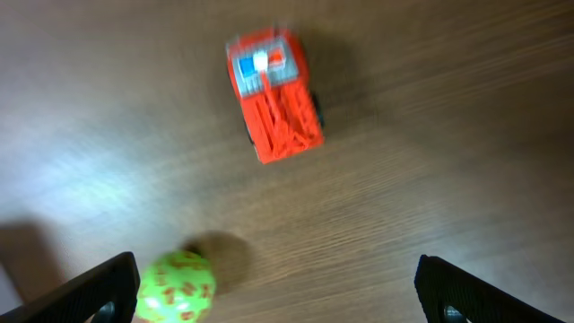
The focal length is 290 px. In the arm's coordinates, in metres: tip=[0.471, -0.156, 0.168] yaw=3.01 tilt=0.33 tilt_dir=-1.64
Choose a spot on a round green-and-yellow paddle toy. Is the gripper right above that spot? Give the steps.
Round green-and-yellow paddle toy: pixel (176, 292)
Spot straight below the gripper: (289, 178)
Offset right in the picture ≈ -0.087 m
Offset up in the picture ≈ -0.082 m
Picture right, in the arm's axes = (cos(yaw), sin(yaw)) = (cos(3.01), sin(3.01)) = (-0.991, 0.131)
Picture up, in the arm's axes = (-sin(yaw), cos(yaw)) = (-0.131, -0.991)
Move = offset right * picture right + offset up * picture up = -0.087 * (-0.991, 0.131) + (-0.082) * (-0.131, -0.991) = (0.097, 0.070) m
Goal = tip + move = (0.471, -0.156) + (0.097, 0.070) = (0.568, -0.086) m
Length of the move = sqrt(0.097^2 + 0.070^2) = 0.120 m
Lined up (within 0.02 m)? 0.120 >= 0.02, so no
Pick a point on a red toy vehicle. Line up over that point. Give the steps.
Red toy vehicle: pixel (267, 67)
Spot straight below the gripper: (289, 178)
Offset right in the picture ≈ -0.013 m
Offset up in the picture ≈ 0.085 m
Picture right, in the arm's axes = (cos(yaw), sin(yaw)) = (cos(3.01), sin(3.01)) = (-0.991, 0.131)
Picture up, in the arm's axes = (-sin(yaw), cos(yaw)) = (-0.131, -0.991)
Move = offset right * picture right + offset up * picture up = -0.013 * (-0.991, 0.131) + 0.085 * (-0.131, -0.991) = (0.002, -0.086) m
Goal = tip + move = (0.471, -0.156) + (0.002, -0.086) = (0.473, -0.242) m
Length of the move = sqrt(0.002^2 + (-0.086)^2) = 0.086 m
Lined up before the move (within 0.02 m)? 0.086 >= 0.02, so no
